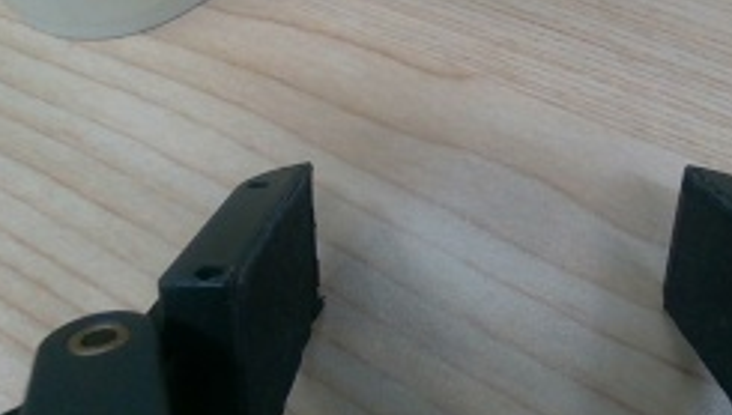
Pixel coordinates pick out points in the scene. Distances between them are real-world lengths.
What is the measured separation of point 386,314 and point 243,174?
0.125 ft

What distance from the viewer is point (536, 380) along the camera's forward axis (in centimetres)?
9.9

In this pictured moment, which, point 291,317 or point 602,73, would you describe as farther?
point 602,73

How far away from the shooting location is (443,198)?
0.116m

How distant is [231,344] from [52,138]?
0.083 metres

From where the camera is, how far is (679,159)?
0.115 m

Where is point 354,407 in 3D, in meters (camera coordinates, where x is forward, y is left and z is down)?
(0.100, 0.002, 0.030)

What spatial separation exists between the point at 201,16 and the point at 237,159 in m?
0.039

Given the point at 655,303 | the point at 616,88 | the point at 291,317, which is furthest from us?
the point at 616,88

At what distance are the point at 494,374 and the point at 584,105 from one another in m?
0.056

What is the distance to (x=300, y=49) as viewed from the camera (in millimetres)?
135

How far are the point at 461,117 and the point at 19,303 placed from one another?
0.083 meters

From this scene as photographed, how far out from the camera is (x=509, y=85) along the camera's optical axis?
126mm

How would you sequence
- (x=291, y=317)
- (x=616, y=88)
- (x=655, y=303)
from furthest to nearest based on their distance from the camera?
(x=616, y=88) > (x=655, y=303) > (x=291, y=317)

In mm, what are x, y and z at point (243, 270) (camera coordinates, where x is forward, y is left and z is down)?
(68, 12, 6)

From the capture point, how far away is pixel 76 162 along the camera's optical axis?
12.6 centimetres

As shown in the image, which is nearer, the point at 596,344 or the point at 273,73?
the point at 596,344

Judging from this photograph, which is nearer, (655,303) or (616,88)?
(655,303)

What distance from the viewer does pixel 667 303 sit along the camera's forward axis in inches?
4.00

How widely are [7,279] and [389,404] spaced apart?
0.225ft

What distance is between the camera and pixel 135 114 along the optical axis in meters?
0.131

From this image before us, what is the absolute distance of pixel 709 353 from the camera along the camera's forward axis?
0.083 meters

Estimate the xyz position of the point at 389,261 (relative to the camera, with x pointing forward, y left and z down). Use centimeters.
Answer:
(11.1, -0.4, 0.9)
